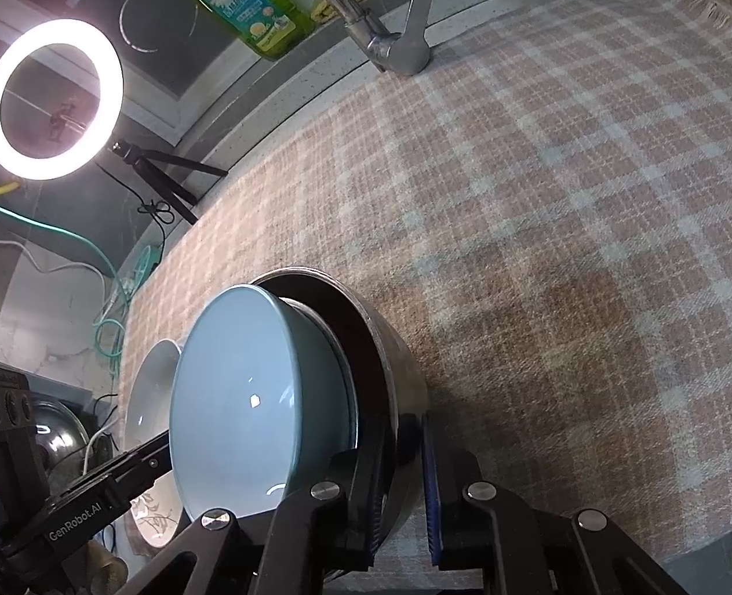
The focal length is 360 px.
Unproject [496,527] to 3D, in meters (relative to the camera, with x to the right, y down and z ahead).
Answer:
(0.026, 0.047, 0.059)

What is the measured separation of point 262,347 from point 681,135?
260mm

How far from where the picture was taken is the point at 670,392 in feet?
0.364

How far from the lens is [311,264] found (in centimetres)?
27.2

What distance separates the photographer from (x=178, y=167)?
0.550 m

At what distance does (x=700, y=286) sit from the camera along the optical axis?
114mm

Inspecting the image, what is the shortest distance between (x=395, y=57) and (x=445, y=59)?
0.049 metres

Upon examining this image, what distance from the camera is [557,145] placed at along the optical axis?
0.606 ft

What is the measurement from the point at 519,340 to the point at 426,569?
13.0 cm

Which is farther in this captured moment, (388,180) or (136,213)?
(136,213)

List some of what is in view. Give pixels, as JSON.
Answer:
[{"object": "bright ring light", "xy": [52, 99]}]

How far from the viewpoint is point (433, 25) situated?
39.4 cm

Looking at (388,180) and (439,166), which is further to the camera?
(388,180)

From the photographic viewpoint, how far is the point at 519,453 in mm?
144

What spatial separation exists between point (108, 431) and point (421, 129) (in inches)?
30.85

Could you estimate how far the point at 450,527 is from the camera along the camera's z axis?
65 mm

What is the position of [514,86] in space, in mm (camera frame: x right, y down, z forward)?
(107, -165, 222)

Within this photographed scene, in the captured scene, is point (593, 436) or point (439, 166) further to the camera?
point (439, 166)
